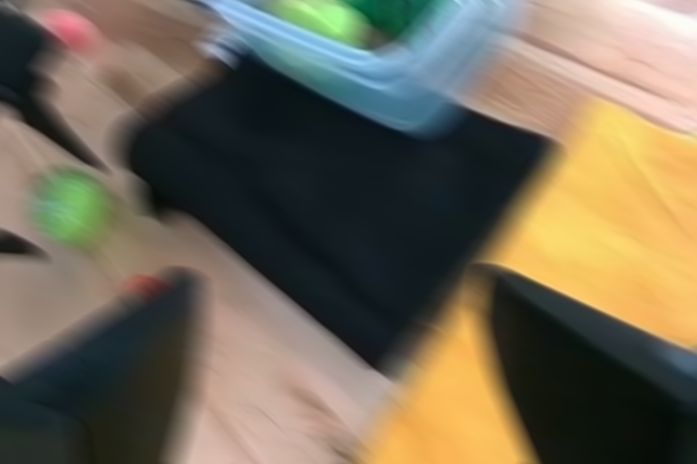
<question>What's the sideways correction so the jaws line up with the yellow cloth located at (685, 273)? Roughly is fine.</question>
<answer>right: 0.15 m</answer>
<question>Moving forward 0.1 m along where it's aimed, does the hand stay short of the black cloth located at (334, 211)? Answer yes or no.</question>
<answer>yes</answer>
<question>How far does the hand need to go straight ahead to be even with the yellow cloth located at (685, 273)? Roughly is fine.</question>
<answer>roughly 0.11 m</answer>
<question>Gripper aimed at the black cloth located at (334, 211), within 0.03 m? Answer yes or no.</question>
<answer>no</answer>
